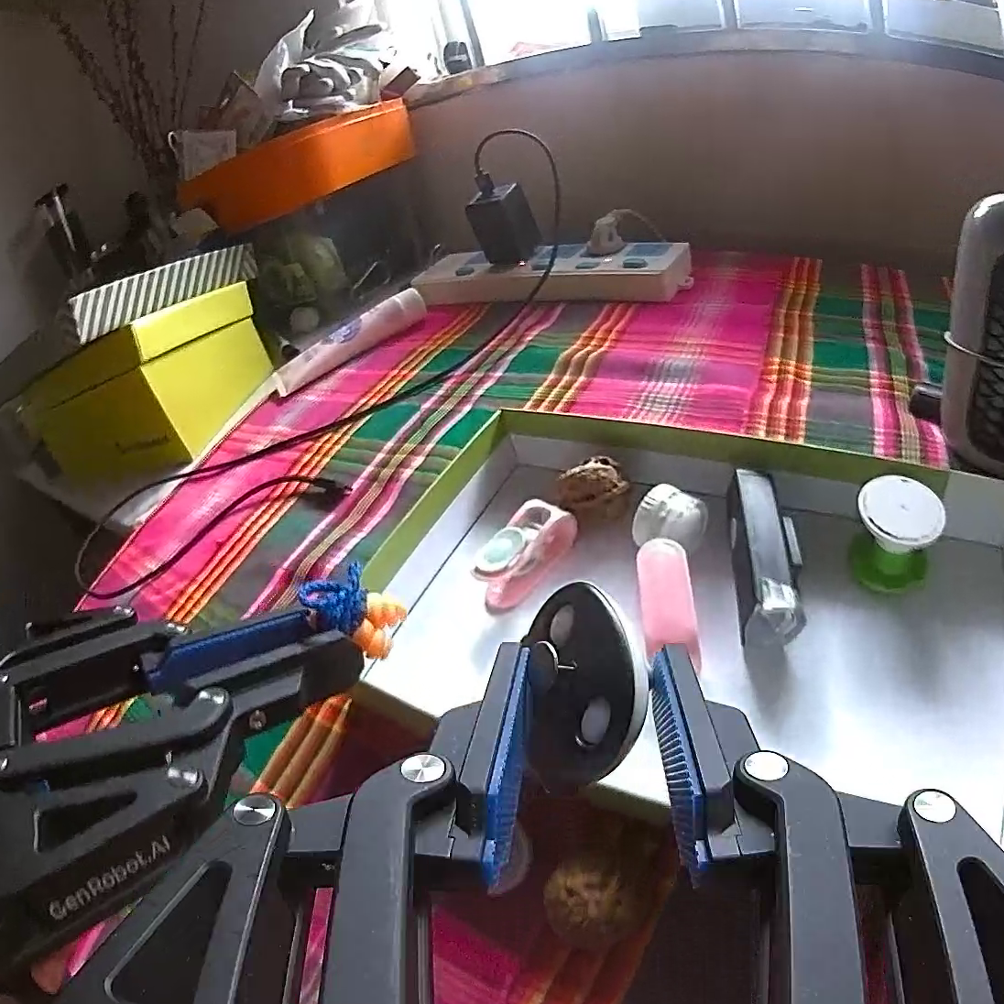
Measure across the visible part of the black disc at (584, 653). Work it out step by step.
True span ~ 4.3 cm
Edge pixels: (581, 581), (590, 784)
Span in pixels = sqrt((590 - 581)**2 + (784 - 581)**2) = 203 px
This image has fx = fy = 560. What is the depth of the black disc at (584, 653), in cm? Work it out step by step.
Depth = focal length * true span / span in pixels = 560 * 4.3 / 203 = 11.9 cm
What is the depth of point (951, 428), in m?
0.223
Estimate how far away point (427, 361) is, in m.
0.403
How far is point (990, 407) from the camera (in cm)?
19.7
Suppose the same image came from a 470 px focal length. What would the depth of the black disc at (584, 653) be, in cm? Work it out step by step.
Depth = focal length * true span / span in pixels = 470 * 4.3 / 203 = 10.0 cm
